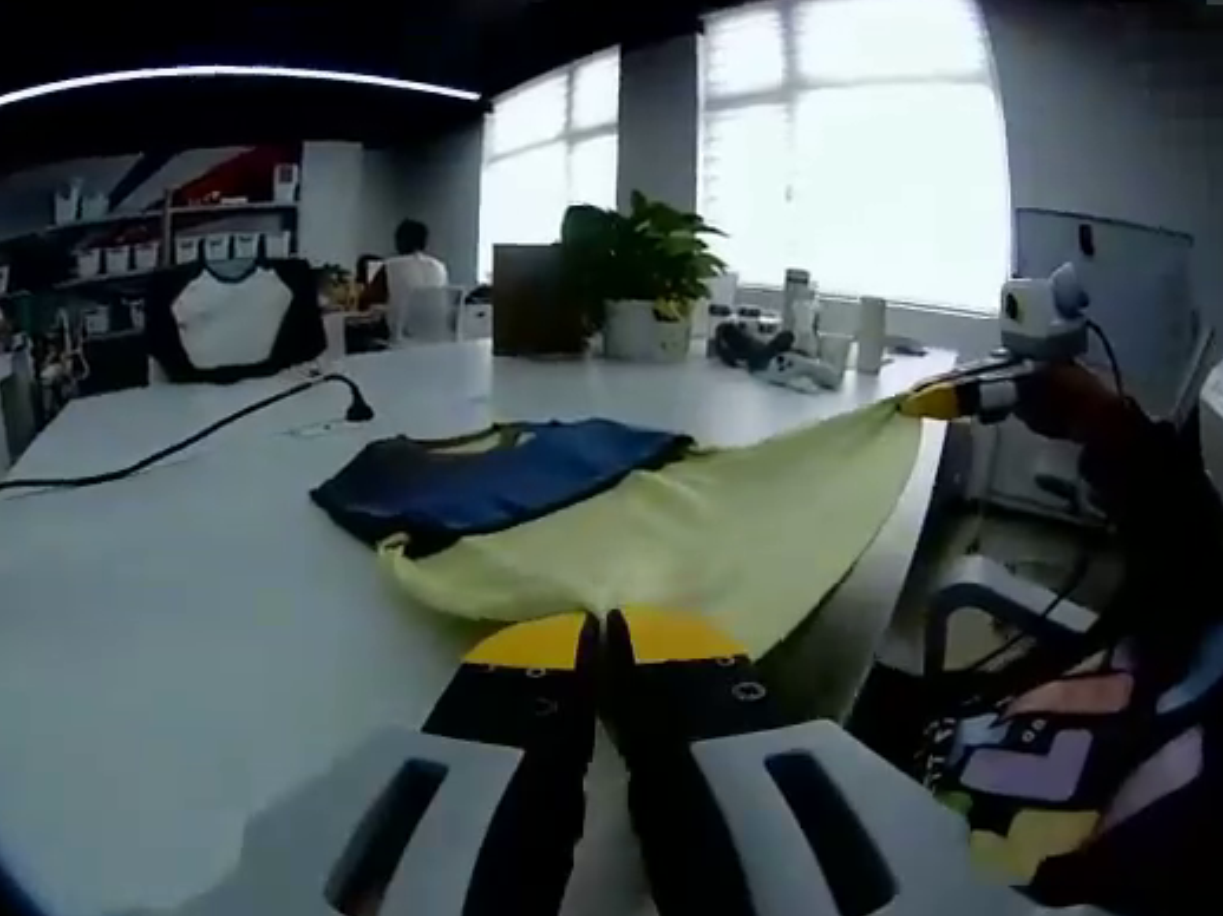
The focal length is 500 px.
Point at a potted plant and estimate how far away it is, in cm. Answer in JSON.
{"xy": [643, 265], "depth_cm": 102.3}
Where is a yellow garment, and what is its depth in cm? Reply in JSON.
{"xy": [631, 541], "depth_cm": 27.4}
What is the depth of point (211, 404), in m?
0.608
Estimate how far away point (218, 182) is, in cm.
346.3
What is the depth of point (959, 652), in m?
1.056
